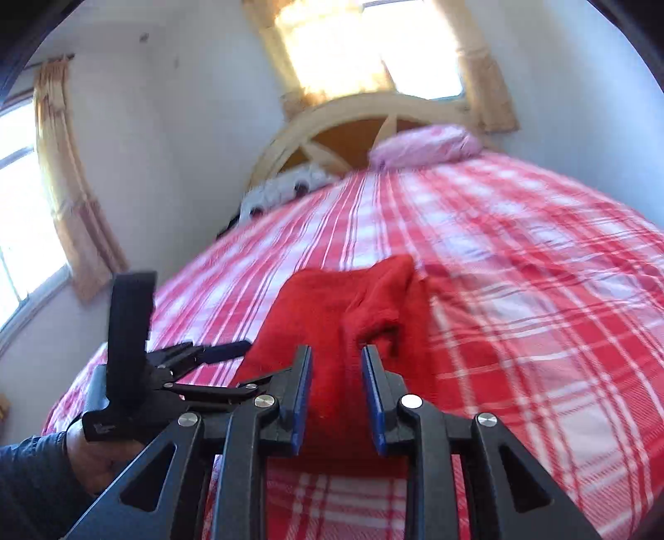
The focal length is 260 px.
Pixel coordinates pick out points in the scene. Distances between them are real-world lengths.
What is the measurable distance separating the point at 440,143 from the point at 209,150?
1.726 meters

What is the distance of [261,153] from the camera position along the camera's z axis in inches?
64.79

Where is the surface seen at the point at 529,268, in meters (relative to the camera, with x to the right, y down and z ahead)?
(0.254, -0.022, 0.261)

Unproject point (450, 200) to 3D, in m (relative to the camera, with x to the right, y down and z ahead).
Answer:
(0.289, -0.213, 0.565)

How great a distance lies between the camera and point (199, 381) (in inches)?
11.25

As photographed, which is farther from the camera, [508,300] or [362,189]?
[362,189]

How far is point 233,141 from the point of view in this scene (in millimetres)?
1641

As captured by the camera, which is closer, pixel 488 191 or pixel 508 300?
pixel 508 300

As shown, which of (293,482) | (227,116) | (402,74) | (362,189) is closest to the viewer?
(293,482)

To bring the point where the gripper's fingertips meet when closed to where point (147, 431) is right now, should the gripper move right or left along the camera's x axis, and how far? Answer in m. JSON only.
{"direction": "left", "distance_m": 0.098}

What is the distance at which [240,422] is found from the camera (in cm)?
6.5

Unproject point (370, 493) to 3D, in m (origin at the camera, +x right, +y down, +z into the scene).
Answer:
(0.023, 0.134, 0.123)

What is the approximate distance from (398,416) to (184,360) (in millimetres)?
185

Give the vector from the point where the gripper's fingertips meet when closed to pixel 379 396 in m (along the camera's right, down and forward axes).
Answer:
(0.014, 0.002, -0.047)

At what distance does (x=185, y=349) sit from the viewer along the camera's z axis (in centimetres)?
20.0

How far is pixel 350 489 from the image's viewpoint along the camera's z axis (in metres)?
0.128

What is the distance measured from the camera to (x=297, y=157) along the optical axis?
1597mm

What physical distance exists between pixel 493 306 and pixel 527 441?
15.9 cm

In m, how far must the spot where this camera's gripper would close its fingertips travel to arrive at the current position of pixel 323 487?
0.102

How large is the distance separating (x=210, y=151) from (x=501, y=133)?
2.195 meters

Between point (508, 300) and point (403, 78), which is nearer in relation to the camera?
point (508, 300)

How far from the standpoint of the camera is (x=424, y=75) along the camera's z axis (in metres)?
1.213

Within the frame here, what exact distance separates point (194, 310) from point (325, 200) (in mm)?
720

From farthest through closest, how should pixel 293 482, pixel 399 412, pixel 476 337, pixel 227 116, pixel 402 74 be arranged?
pixel 227 116 > pixel 402 74 > pixel 476 337 > pixel 293 482 > pixel 399 412

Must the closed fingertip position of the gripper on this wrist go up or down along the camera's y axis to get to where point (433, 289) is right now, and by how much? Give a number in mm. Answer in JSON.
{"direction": "up", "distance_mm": 31}

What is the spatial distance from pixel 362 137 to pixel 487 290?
5.013 feet

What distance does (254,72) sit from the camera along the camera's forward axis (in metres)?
1.331
